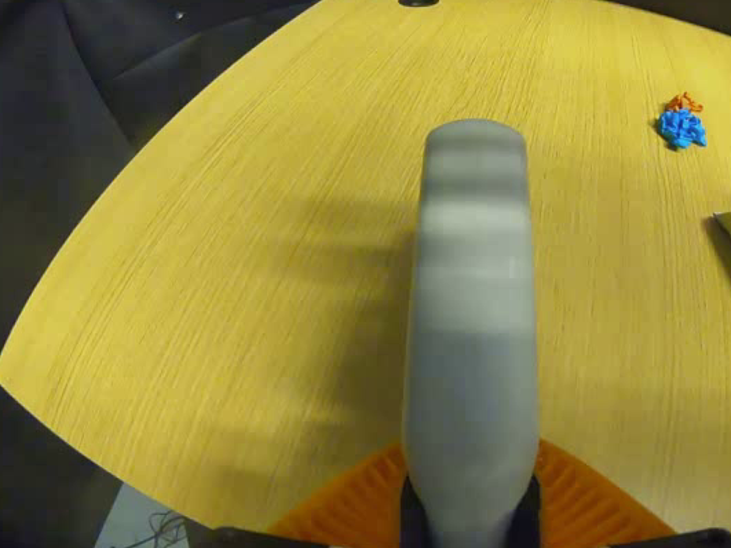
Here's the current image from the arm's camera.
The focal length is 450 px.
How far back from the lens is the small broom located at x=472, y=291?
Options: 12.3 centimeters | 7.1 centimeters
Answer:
12.3 centimeters
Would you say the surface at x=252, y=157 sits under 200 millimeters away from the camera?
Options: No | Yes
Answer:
No
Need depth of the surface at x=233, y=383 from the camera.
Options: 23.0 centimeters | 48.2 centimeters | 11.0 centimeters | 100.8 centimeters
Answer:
23.0 centimeters
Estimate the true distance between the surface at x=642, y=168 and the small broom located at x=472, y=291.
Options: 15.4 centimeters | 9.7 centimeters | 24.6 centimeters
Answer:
24.6 centimeters
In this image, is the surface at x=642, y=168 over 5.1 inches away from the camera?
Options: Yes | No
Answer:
Yes
